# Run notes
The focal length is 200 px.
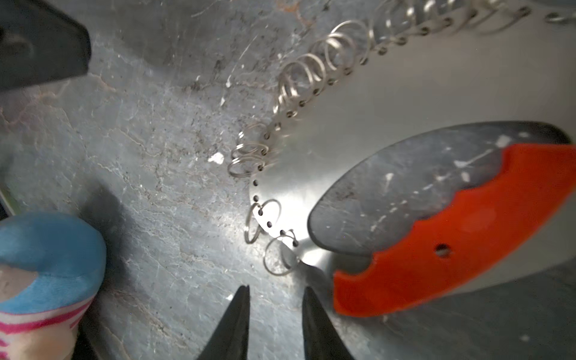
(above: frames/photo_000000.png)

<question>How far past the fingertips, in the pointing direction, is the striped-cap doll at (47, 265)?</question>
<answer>3.4 centimetres</answer>
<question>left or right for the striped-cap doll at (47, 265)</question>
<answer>Left</answer>
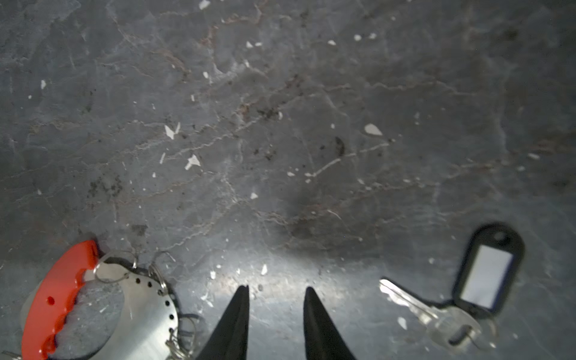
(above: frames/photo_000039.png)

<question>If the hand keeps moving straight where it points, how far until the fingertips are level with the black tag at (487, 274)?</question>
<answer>1.1 centimetres</answer>
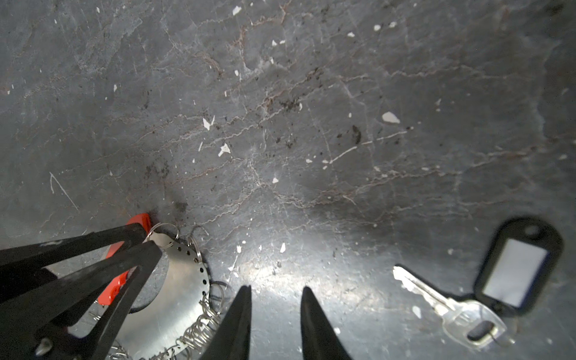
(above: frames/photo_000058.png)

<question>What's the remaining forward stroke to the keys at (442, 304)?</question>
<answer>0.8 centimetres</answer>
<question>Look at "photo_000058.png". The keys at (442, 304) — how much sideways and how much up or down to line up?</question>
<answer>9.4 centimetres right and 2.0 centimetres down</answer>
